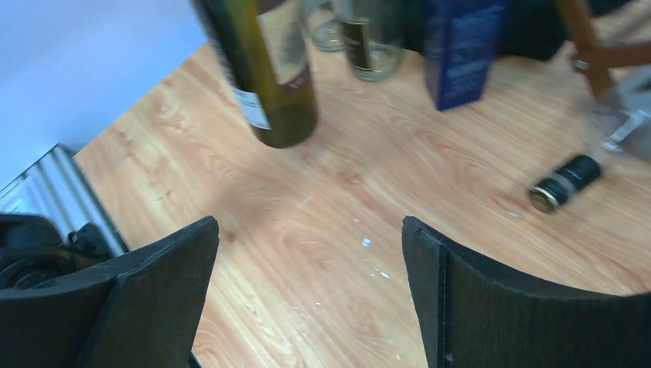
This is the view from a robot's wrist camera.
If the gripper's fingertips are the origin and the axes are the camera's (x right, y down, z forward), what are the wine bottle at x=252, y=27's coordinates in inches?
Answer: [-1.7, -5.0, 3.2]
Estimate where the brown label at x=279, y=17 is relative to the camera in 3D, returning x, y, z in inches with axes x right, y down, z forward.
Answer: [-1.2, -4.6, 9.1]
